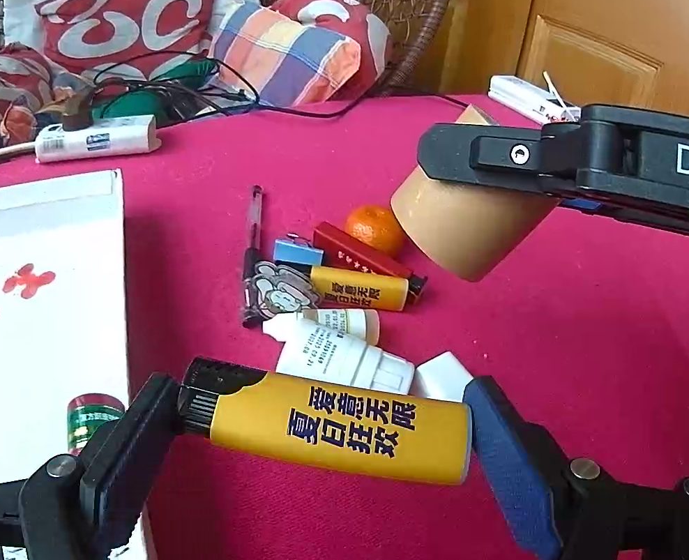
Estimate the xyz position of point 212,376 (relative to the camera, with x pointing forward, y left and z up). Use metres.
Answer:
(0.106, 0.034, -0.025)

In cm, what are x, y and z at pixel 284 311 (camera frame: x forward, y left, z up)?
(23.6, 3.3, -1.7)

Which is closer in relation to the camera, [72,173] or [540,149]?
[540,149]

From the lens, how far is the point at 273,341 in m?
0.230

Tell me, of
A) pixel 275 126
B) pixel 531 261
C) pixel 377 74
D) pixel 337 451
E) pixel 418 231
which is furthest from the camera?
pixel 377 74

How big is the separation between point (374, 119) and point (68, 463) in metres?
0.491

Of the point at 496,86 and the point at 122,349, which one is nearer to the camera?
the point at 122,349

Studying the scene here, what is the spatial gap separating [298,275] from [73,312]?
139 mm

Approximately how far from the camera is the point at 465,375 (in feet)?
0.639

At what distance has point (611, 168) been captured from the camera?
0.071 meters

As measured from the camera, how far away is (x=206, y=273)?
0.262m

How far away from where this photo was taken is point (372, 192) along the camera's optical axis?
36.3cm

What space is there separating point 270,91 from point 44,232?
0.373 m

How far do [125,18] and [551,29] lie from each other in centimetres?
77.5

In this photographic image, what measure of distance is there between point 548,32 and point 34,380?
2.603 ft

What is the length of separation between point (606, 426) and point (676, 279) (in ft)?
0.728

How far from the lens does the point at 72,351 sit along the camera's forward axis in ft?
0.651

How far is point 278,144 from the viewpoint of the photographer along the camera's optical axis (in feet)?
1.362

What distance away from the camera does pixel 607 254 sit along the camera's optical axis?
0.339m

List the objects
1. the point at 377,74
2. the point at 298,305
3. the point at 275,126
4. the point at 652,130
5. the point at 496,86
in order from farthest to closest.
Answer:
1. the point at 496,86
2. the point at 377,74
3. the point at 275,126
4. the point at 298,305
5. the point at 652,130

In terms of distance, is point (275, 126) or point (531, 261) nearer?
point (531, 261)

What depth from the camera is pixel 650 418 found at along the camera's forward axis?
211 mm

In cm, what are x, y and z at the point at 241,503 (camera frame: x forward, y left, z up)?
(16.1, 4.2, -9.5)
